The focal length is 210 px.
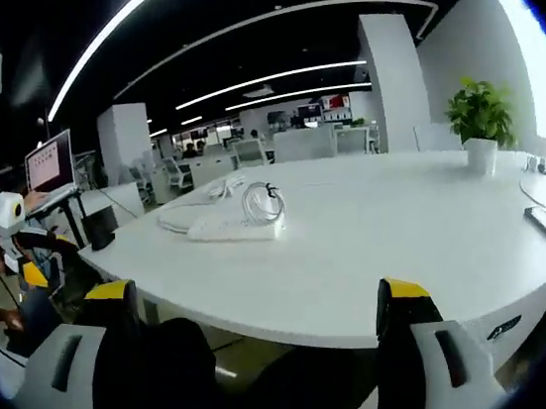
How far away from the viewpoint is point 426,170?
0.631 meters

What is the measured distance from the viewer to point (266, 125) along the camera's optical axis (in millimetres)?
5325

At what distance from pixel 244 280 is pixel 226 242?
5.47 inches

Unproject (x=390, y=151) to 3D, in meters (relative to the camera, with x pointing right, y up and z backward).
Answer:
(1.592, 0.690, -2.424)

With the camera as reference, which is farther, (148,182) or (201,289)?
(148,182)

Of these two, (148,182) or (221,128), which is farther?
(221,128)

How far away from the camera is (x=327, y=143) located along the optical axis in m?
1.407

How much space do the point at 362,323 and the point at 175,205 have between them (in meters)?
0.747

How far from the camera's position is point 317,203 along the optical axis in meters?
0.535

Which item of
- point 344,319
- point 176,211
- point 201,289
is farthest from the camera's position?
point 176,211

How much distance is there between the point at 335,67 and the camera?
444.6cm

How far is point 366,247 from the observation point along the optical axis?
30.9cm

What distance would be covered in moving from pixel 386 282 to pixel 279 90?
5.852 m

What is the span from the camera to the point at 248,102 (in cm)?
514.8

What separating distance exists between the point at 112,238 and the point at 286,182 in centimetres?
64.9

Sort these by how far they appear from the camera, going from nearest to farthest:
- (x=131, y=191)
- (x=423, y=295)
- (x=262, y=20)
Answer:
1. (x=423, y=295)
2. (x=131, y=191)
3. (x=262, y=20)

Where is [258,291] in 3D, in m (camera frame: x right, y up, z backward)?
(-0.018, -0.116, -0.260)

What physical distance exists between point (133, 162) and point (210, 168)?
88.76 inches

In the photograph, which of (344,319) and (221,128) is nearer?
(344,319)

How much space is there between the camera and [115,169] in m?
3.749

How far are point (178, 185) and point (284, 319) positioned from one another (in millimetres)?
3611

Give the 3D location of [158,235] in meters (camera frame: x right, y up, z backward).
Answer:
(-0.303, -0.085, -0.493)

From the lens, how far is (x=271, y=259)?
32.9 cm
